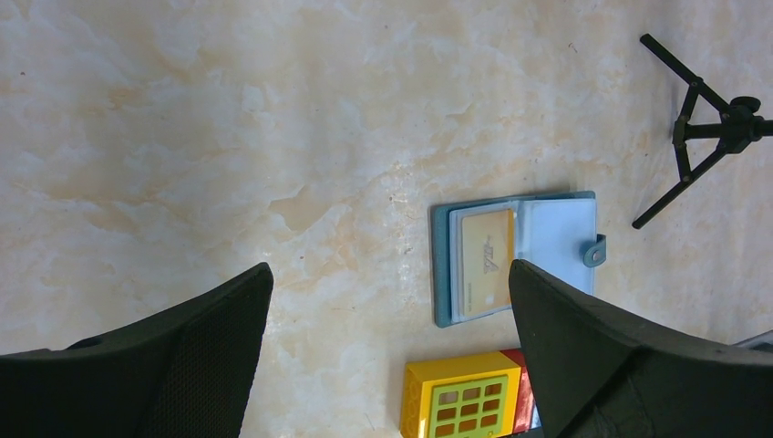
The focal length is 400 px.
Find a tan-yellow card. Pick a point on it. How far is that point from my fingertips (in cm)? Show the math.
Where the fingertips would meet: pixel (393, 270), depth ≈ 14.9 cm
Tan-yellow card: pixel (487, 228), depth ≈ 32.8 cm
Forward = object depth − fingertip depth = 32.8 − 14.9 = 17.9 cm
Right of the fingertips ≈ 7.8 cm
Down from the fingertips ≈ -1.1 cm
Distance = √(forward² + right² + down²) = √(17.9² + 7.8² + (-1.1)²) = 19.6 cm
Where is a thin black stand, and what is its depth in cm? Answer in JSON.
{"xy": [742, 128], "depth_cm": 34.8}
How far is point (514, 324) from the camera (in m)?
0.37
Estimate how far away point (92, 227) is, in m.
0.23
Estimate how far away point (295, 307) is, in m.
0.29
